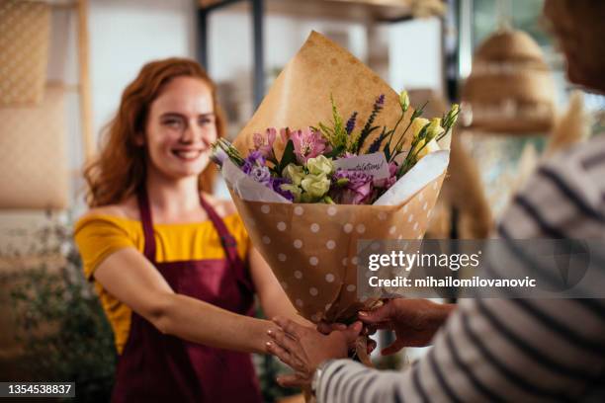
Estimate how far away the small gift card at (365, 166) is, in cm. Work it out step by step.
Edges: (335, 168), (386, 161)
Real size: about 8.1 cm
Apparent size = sqrt((386 - 335)^2 + (168 - 161)^2) = 51 px
Focal length: about 730 px
Depth = focal length * real size / apparent size = 730 * 8.1 / 51 = 115.9 cm
